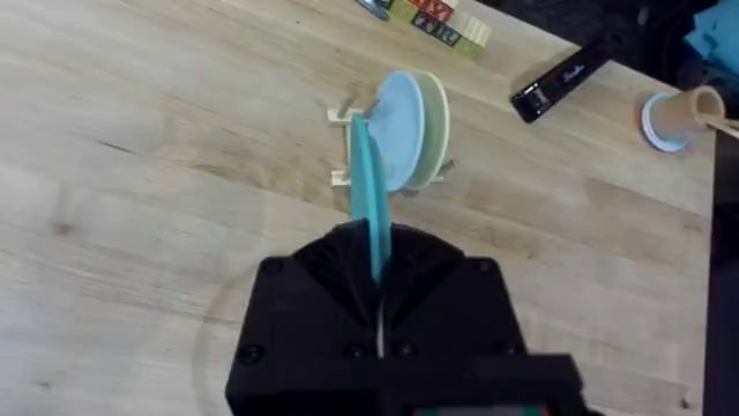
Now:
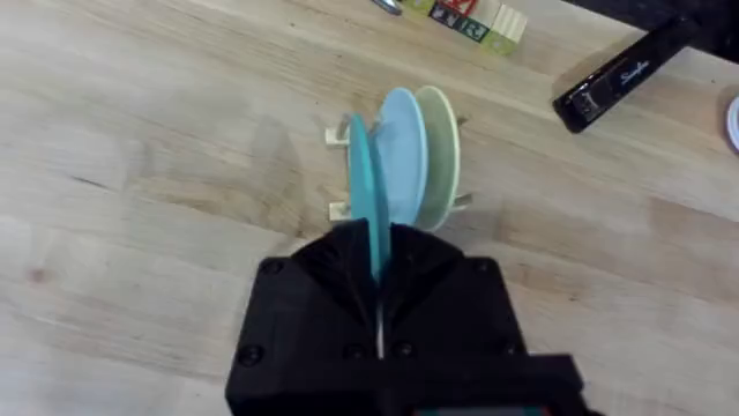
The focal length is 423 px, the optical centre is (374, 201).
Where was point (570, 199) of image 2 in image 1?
[526, 176]
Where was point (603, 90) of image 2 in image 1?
[551, 88]
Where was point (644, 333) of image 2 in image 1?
[587, 286]
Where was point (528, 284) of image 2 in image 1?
[495, 244]
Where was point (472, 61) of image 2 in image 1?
[446, 62]
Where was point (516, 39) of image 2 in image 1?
[483, 45]
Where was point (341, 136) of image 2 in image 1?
[341, 116]
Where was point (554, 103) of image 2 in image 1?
[512, 98]
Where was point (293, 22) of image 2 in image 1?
[298, 20]
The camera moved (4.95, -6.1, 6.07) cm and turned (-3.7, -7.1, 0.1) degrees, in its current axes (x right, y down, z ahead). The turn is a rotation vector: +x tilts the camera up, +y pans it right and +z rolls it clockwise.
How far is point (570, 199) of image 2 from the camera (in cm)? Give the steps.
Match in image 1: (526, 176)
Lens distortion: small
With the camera's turn undone = (526, 176) rotated by (3.7, 7.1, -0.1) degrees = (589, 146)
Disparity in y = 146 - 199 = -53 px
Pixels from centre = 146 - 201 = -55 px
Depth = (focal length * move down - pixels from centre * move ahead) / disparity = (423 * (-6.1) - (-55) * 6.07) / (-53) = (-2580.3 - (-333.85)) / (-53) = -2246.45 / (-53) = 42.4 cm
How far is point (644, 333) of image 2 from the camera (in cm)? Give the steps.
Match in image 1: (587, 286)
Lens distortion: small
With the camera's turn undone = (587, 286) rotated by (3.7, 7.1, -0.1) degrees = (655, 263)
Disparity in y = 263 - 333 = -70 px
Pixels from centre = 263 - 201 = 62 px
Depth = (focal length * move down - pixels from centre * move ahead) / disparity = (423 * (-6.1) - 62 * 6.07) / (-70) = (-2580.3 - 376.34) / (-70) = -2956.64 / (-70) = 42.2 cm
